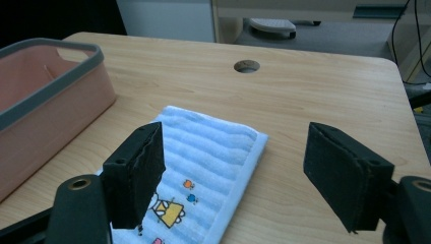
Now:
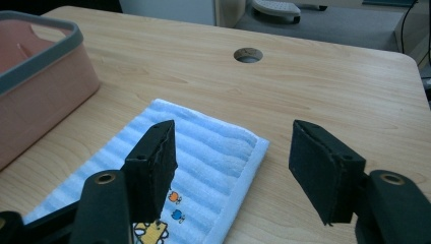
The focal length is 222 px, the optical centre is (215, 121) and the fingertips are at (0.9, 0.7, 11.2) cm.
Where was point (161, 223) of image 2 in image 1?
[178, 205]
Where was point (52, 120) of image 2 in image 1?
[77, 128]
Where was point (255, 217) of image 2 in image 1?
[258, 198]
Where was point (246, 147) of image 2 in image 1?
[248, 140]
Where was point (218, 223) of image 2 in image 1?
[226, 202]
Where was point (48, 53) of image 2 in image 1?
[77, 70]
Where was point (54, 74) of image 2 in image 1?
[80, 88]
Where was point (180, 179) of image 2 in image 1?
[192, 169]
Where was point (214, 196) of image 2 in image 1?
[222, 181]
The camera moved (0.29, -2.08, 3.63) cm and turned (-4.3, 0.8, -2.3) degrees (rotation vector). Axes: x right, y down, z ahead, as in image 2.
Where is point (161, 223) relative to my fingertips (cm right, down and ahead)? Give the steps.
Match in image 1: (178, 205)
Lens distortion: small
With the camera's turn undone = (178, 205) rotated by (4.3, -0.8, 2.3) degrees = (173, 185)
Shift in y = 185 - 223 = -38 px
Pixels from centre = 185 - 121 = 64 px
Depth = (focal length × move down - pixels from centre × move ahead) / shift = (222 × (-2.08) - 64 × 3.63) / (-38) = (-461.76 - 232.32) / (-38) = -694.08 / (-38) = 18.3 cm
Right of the camera = (x - centre x) × depth / focal length = (161 - 215) × 18.3 / 222 = -4.5 cm
Down from the camera = (y - centre y) × depth / focal length = (223 - 121) × 18.3 / 222 = 8.4 cm
Offset = (right, down, depth) - fingertips = (-4.5, 8.4, 18.3) - (0.9, 0.7, 11.2) = (-5.4, 7.7, 7.1) cm
Would closing now pinch that exact spot? no
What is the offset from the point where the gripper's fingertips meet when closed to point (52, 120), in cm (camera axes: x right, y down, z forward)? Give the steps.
Match in image 1: (77, 128)
Lens distortion: small
With the camera's turn undone = (77, 128) rotated by (4.3, -0.8, 2.3) degrees = (73, 106)
Shift in x = 73 - 52 = 21 px
Pixels from centre = 73 - 215 = -142 px
Depth = (focal length × move right - pixels from centre × move ahead) / shift = (222 × 0.29 - (-142) × 3.63) / 21 = (64.38 - (-515.46)) / 21 = 579.84 / 21 = 27.6 cm
Right of the camera ≈ -20.5 cm
Down from the camera ≈ -0.2 cm
Offset = (right, down, depth) - fingertips = (-20.5, -0.2, 27.6) - (0.9, 0.7, 11.2) = (-21.4, -0.9, 16.4) cm
Would closing now pinch that exact spot? no
